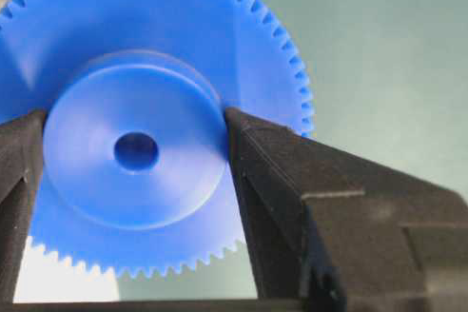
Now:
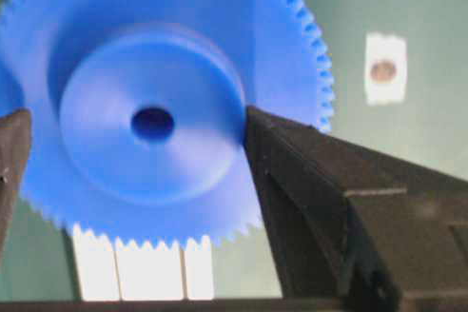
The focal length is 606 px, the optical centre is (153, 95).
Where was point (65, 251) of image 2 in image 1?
out of view
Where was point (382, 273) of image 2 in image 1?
on the gripper
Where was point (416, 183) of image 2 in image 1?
on the gripper
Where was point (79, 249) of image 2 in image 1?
out of view
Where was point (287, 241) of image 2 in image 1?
on the gripper
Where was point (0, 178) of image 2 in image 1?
on the gripper
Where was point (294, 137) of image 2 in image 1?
on the gripper
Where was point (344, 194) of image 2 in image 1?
on the gripper
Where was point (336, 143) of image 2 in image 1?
on the gripper
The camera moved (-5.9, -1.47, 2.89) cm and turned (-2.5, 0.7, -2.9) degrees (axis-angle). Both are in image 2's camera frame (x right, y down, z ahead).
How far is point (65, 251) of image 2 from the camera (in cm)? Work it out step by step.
In image 1: out of view, so can't triangulate
Depth: about 31.1 cm
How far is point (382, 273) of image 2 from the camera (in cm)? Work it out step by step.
In image 1: it moves with the camera, so can't triangulate
Depth: about 8.4 cm
